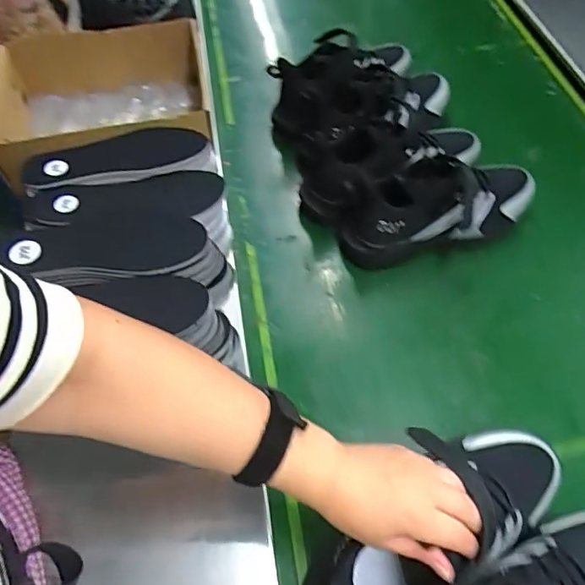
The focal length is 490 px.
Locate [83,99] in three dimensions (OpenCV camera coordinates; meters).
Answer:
(-0.295, -0.273, 0.690)

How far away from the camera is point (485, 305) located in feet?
1.849

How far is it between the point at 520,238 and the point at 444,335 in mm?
191

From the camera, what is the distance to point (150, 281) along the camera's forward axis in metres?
0.445

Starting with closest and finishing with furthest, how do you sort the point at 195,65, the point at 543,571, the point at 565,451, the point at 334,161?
the point at 543,571 < the point at 565,451 < the point at 334,161 < the point at 195,65

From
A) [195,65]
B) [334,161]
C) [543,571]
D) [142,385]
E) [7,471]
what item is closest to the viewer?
[142,385]

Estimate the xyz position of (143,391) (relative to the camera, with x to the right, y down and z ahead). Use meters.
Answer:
(-0.086, 0.057, 0.281)

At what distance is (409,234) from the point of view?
566mm

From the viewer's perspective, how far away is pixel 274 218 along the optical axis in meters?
0.637

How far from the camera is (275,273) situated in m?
0.598

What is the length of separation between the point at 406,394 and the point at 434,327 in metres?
0.083

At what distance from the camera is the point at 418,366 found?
0.546 meters

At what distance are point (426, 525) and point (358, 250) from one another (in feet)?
1.070

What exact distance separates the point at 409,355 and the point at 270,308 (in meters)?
0.169

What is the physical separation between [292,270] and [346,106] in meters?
0.224

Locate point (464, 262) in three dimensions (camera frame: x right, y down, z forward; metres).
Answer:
(0.209, -0.036, 0.594)

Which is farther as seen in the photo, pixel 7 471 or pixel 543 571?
pixel 7 471

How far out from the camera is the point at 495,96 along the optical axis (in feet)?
2.526

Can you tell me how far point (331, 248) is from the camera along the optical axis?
1.982 ft

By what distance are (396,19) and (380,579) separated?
107.0 centimetres

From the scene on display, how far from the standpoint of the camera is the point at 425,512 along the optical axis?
0.324 metres

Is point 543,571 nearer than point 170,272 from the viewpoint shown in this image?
Yes

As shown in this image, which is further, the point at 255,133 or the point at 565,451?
the point at 255,133
